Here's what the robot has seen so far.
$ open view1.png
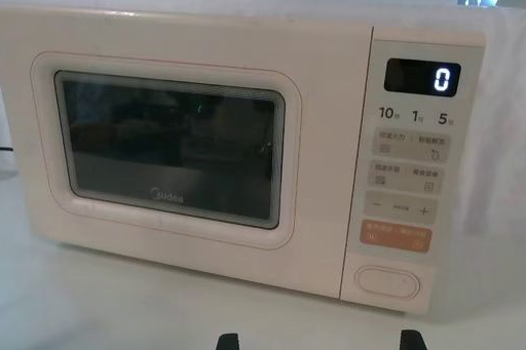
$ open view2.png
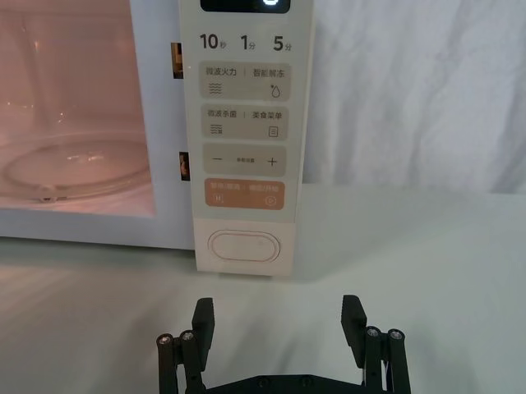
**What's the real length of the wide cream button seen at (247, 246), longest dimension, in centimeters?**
6

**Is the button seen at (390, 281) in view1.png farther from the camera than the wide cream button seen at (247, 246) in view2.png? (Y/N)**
Y

